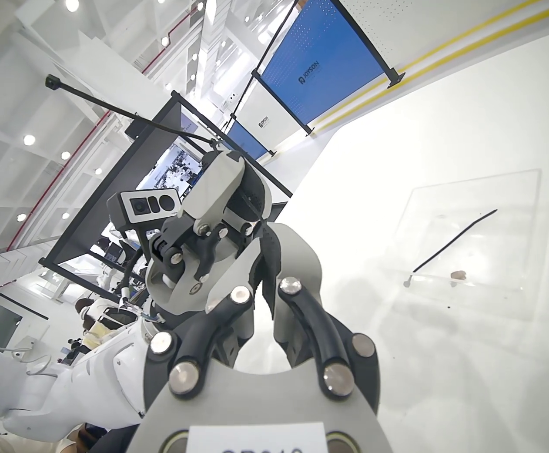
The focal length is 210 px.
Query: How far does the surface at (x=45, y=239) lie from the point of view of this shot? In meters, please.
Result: 3.868 meters
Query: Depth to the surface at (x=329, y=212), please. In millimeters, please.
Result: 372 millimeters
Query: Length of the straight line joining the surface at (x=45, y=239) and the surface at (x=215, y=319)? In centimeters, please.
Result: 600.6 centimeters
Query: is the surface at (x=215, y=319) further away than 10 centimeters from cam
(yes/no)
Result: No
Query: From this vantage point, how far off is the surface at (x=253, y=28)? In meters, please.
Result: 4.100 meters
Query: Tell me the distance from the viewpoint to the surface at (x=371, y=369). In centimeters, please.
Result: 6.1 centimeters
